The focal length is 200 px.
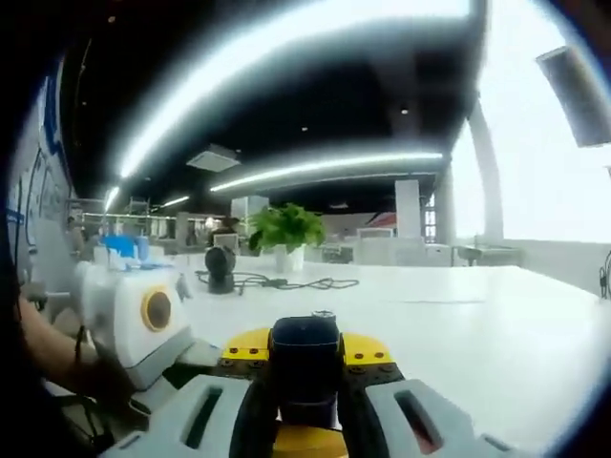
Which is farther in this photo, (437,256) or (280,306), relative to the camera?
(437,256)

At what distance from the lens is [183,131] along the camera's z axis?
90.91 inches

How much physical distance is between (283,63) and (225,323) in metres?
2.197

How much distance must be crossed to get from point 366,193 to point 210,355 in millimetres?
5068

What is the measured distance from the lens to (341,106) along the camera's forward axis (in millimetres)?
2228

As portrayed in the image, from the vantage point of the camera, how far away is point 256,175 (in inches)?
165.69

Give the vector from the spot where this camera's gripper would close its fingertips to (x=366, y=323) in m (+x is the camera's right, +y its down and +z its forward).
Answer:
(0.086, 0.115, 0.222)

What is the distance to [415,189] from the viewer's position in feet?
13.918

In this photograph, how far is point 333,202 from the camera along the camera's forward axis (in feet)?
16.474

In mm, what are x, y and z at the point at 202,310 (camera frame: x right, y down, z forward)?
(-252, 171, 380)

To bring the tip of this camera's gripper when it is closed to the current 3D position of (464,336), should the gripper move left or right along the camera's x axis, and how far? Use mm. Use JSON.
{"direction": "right", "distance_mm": 239}

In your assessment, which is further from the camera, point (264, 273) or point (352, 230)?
point (352, 230)

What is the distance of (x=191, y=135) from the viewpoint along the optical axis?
2.495 m

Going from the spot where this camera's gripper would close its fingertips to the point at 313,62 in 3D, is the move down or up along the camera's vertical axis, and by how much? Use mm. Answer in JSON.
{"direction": "up", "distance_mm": 1776}

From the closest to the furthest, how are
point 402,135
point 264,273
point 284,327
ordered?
point 284,327 → point 264,273 → point 402,135

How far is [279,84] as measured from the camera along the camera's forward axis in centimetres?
178.9

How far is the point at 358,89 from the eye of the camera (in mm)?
1873

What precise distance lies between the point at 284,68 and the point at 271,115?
90.4 centimetres

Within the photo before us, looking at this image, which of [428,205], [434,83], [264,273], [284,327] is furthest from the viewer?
[428,205]

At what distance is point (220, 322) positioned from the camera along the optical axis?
331 mm

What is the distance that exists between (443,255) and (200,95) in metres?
3.554

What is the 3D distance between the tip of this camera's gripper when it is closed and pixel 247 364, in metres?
0.073

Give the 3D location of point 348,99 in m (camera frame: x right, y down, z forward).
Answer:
(0.423, -1.679, 2.089)

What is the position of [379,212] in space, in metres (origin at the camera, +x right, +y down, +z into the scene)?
(1.579, -0.539, 4.758)

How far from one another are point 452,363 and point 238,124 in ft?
10.495

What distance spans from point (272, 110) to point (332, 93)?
82.6 centimetres

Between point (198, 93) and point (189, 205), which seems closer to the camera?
point (198, 93)
